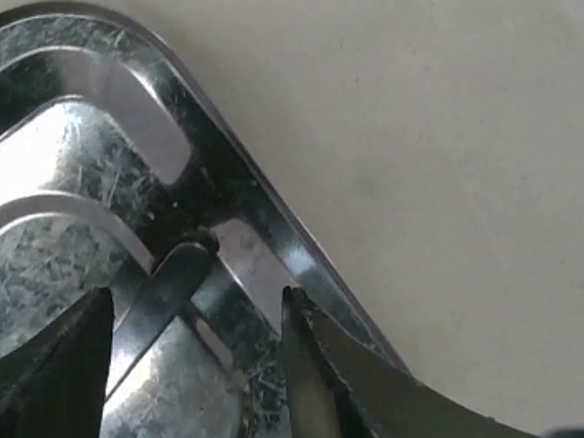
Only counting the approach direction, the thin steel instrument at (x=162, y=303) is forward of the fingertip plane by 0.7 cm.
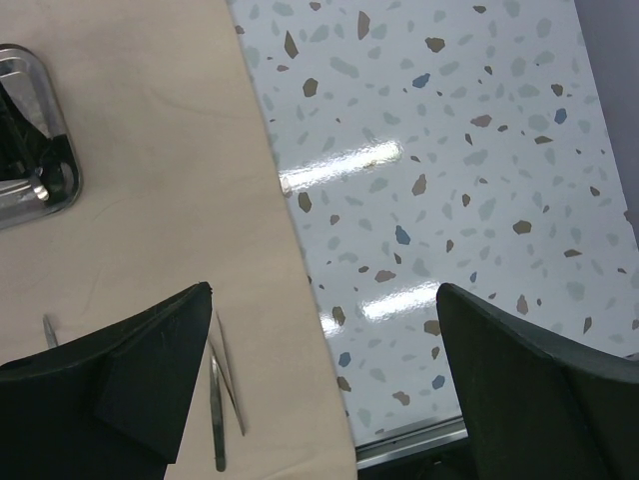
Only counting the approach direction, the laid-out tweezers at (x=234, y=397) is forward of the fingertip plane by 5.4 cm.
